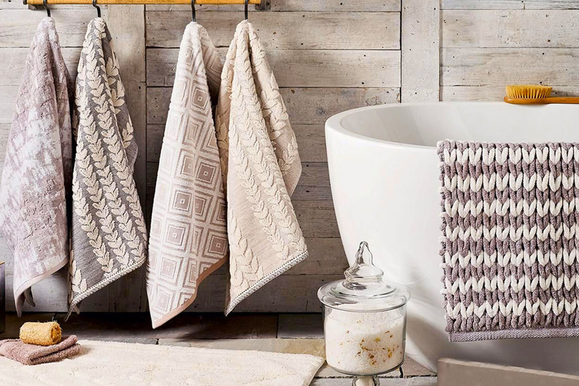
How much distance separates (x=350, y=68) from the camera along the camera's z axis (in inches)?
80.2

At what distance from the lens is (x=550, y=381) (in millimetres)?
1395

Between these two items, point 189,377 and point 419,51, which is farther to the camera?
point 419,51

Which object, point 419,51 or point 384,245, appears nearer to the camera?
point 384,245

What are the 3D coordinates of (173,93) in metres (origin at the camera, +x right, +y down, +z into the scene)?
(-0.29, -0.25, 1.89)

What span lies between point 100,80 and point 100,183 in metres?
0.26

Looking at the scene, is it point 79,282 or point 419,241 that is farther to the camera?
point 79,282

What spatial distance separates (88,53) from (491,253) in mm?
1127

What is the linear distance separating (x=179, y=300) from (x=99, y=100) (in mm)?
549

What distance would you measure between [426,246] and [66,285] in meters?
1.09

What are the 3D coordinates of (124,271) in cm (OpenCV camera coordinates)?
(-42, 20, 193)

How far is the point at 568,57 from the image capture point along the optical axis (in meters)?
2.02

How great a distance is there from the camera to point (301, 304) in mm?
2120

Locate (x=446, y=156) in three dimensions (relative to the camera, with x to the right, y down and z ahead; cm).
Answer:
(30, -7, 139)

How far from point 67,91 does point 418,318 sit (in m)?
1.07

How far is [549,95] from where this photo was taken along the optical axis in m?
2.00

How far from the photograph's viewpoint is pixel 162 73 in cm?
205

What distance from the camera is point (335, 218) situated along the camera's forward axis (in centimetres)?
206

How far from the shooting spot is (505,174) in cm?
138

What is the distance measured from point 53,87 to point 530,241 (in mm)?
1229

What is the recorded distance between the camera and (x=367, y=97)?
2045 mm
